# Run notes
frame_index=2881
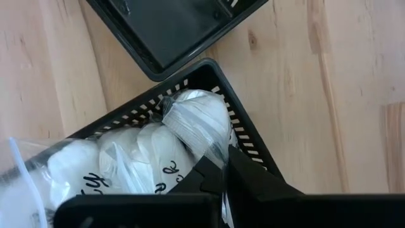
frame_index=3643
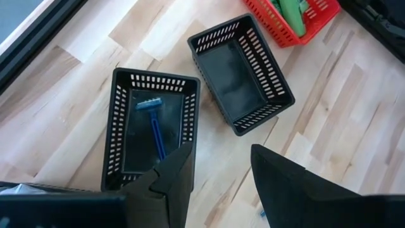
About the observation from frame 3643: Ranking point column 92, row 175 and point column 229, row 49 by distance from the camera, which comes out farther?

point column 229, row 49

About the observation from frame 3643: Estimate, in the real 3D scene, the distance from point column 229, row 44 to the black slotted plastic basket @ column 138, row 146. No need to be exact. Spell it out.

nine inches

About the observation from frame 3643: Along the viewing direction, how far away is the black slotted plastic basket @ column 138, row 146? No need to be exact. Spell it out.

twelve inches

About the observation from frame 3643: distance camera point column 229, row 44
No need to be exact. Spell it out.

fourteen inches

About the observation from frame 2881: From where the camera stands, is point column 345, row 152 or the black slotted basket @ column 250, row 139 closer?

the black slotted basket @ column 250, row 139

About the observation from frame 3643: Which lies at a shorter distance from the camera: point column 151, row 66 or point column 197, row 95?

point column 197, row 95

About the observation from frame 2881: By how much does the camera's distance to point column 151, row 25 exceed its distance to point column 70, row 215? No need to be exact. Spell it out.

six inches

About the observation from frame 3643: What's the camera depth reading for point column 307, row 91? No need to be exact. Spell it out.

fifteen inches

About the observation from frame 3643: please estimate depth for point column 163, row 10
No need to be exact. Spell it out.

thirteen inches

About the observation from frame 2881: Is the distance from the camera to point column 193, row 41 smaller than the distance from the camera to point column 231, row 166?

nope

